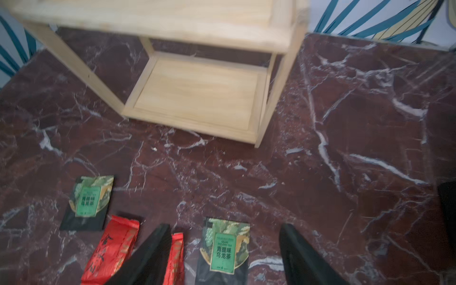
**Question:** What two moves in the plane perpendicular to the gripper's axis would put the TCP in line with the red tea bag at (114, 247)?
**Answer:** 175 mm to the left / 169 mm down

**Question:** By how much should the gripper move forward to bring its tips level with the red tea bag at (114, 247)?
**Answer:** 93 mm

